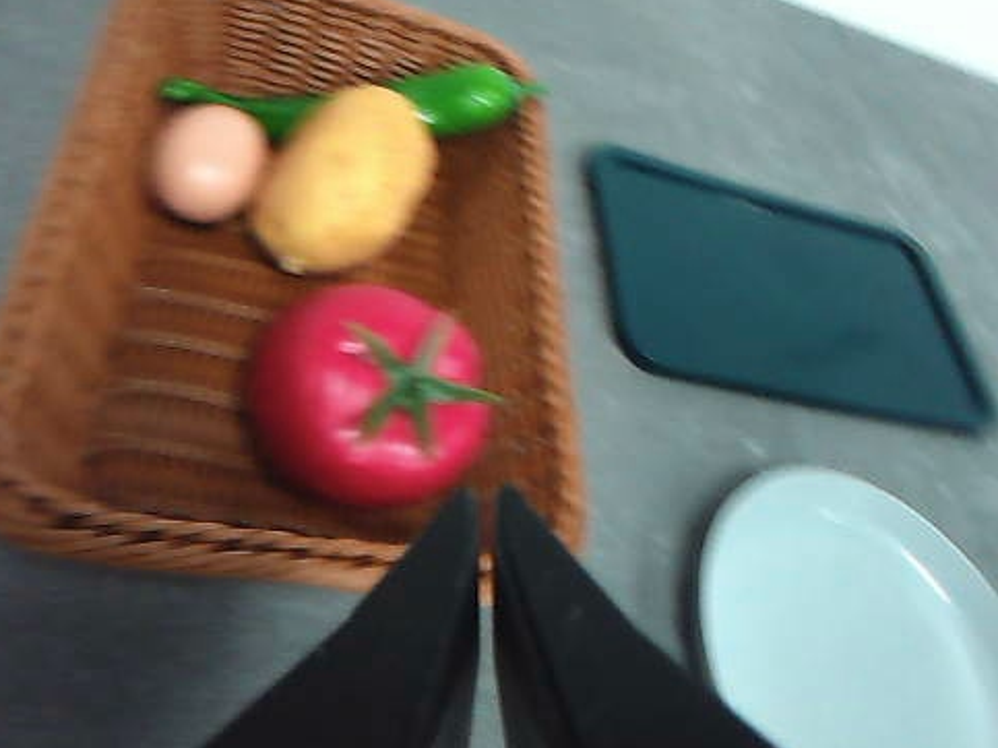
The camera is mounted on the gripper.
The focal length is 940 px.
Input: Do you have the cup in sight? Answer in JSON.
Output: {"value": false}
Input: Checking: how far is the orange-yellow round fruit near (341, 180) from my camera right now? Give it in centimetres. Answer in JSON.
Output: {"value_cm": 36.4}
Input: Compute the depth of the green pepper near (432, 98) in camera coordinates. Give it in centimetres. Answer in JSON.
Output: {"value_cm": 44.0}
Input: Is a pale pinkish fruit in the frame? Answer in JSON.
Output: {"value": true}
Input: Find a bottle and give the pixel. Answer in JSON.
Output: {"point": null}
